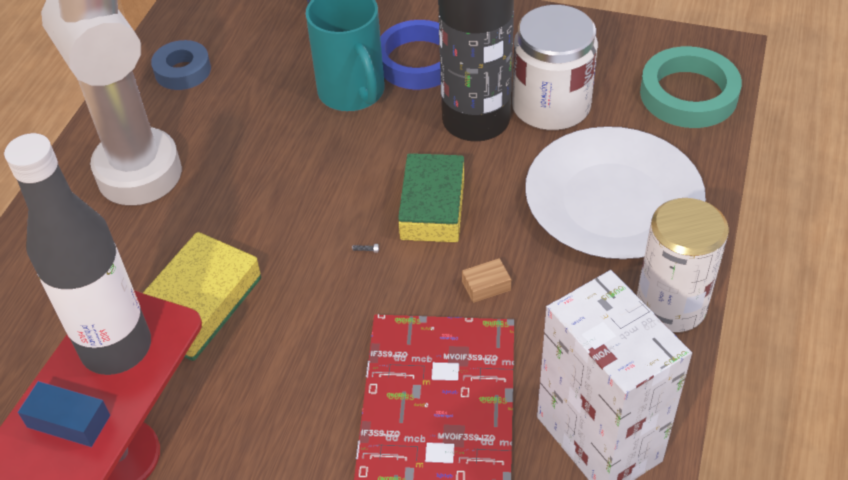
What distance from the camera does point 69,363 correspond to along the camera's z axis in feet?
2.939

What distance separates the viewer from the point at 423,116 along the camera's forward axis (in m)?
1.214

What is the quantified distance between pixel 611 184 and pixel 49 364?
1.901 ft

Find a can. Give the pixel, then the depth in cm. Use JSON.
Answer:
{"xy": [682, 261], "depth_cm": 93.2}

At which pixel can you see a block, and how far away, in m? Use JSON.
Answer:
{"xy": [486, 280], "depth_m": 1.040}

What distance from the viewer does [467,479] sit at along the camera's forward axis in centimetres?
91.6

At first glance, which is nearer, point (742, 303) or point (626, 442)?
point (626, 442)

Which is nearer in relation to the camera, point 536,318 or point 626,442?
point 626,442

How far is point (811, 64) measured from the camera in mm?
2322

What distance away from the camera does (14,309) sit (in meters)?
1.062

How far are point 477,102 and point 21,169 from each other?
53.8 centimetres

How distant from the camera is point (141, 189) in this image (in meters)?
1.124

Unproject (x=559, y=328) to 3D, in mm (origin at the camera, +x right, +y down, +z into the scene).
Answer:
(104, 68, 833)

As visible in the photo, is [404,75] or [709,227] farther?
[404,75]

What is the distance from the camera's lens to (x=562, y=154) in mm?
1149

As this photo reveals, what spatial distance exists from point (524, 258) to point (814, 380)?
95.1cm

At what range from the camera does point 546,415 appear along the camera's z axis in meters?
0.941

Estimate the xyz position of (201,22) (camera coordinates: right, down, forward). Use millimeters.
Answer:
(-273, -267, 1335)

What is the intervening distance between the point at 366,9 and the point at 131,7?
1301 millimetres
